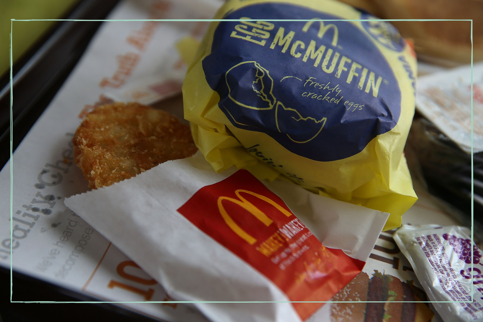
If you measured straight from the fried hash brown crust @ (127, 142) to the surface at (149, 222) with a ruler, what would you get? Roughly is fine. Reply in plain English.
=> Somewhere around 54 mm.
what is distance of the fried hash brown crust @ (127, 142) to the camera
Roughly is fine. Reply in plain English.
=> Its depth is about 224 mm.
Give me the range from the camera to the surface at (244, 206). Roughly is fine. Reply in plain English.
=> It's 199 mm away.
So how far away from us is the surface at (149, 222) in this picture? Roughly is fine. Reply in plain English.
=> Around 190 mm.
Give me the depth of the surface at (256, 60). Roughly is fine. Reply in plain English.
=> Estimated at 197 mm.
